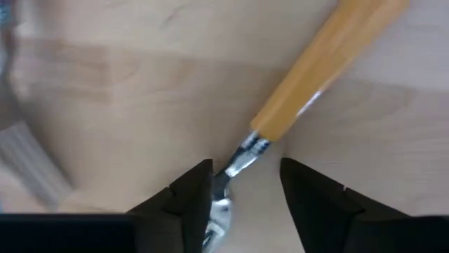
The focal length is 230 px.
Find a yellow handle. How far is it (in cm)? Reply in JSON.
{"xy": [360, 17], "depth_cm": 7.8}
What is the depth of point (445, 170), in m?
0.10
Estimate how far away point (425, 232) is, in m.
0.04
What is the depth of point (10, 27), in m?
0.10
